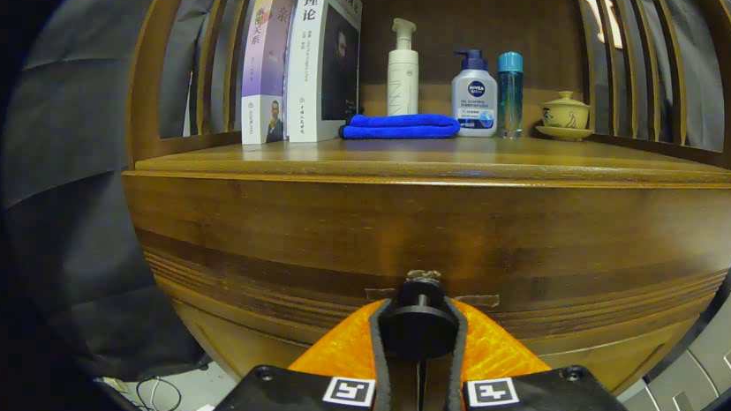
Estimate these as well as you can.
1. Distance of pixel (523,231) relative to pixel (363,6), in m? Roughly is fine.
The distance is about 0.53m.
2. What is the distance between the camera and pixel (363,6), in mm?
Around 419mm.
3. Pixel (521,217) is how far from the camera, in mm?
About 130mm from the camera.
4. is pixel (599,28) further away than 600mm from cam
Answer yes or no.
no
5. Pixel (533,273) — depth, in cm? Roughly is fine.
The depth is 14cm.
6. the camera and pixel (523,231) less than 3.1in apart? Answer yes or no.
no
